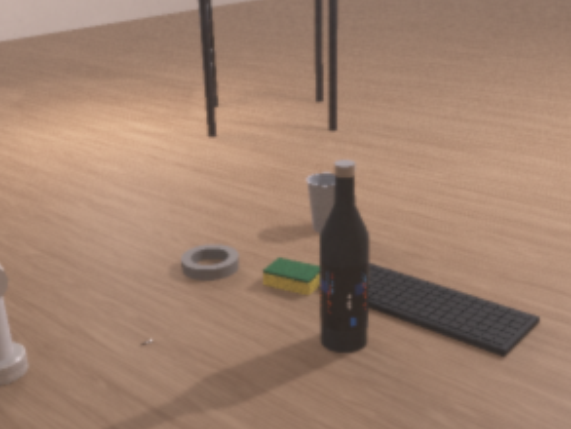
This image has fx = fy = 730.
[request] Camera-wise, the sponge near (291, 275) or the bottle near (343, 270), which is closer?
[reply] the bottle
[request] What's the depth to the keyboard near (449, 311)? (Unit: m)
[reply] 1.229 m
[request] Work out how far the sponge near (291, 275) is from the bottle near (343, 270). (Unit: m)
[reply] 0.250 m
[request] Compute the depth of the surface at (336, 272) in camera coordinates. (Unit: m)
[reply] 1.094 m
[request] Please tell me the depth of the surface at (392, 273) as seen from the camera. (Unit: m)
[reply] 1.355 m
